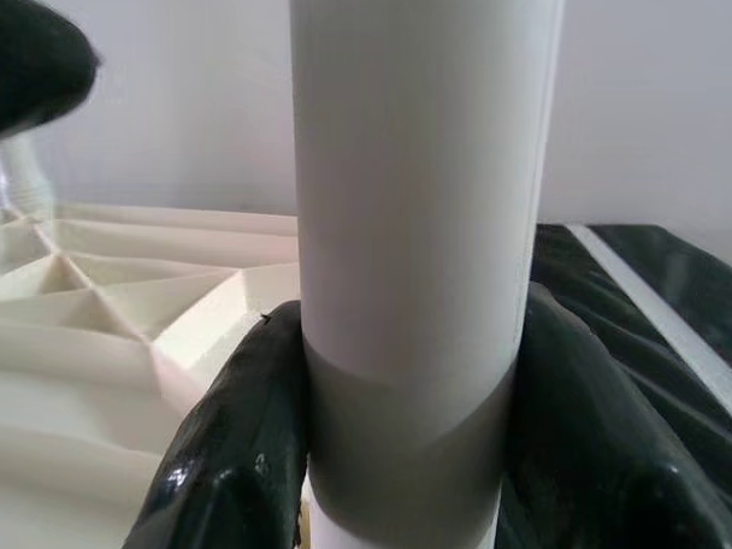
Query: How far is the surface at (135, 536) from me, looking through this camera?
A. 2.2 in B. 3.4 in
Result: A.
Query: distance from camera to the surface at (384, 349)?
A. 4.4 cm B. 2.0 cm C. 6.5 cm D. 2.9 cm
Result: C.
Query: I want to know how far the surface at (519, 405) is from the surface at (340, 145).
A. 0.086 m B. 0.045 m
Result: B.
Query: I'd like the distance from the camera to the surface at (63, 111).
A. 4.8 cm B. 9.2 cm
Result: B.
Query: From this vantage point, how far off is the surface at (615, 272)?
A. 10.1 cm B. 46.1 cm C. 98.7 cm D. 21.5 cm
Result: B.
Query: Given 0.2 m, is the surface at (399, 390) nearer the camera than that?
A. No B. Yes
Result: B.
